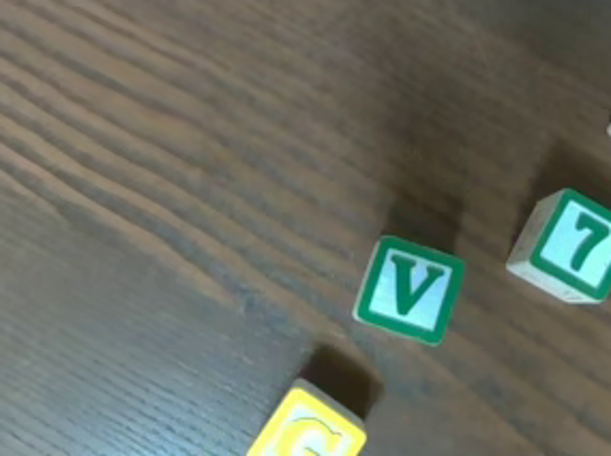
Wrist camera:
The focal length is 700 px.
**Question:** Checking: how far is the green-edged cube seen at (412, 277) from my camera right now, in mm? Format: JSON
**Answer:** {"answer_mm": 233}

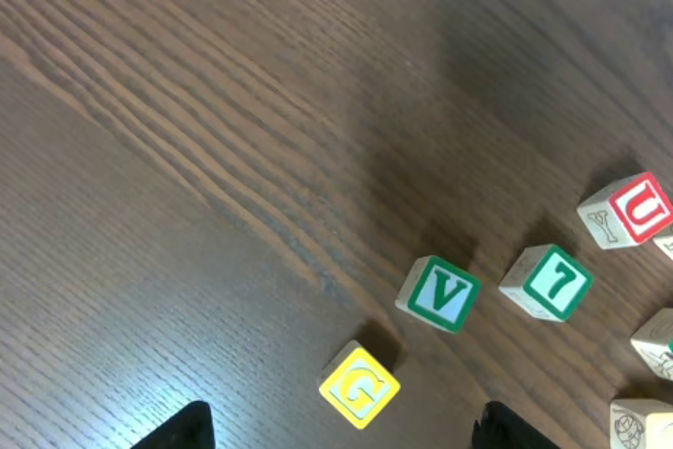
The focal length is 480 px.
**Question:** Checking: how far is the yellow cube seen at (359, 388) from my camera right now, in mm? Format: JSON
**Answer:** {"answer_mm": 232}

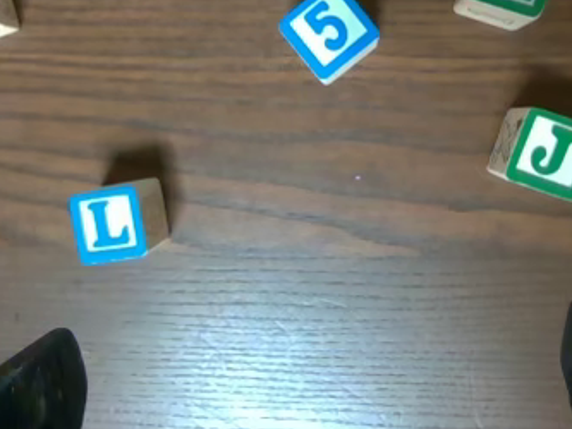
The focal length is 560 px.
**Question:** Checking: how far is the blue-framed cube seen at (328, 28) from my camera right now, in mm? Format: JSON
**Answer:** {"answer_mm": 219}

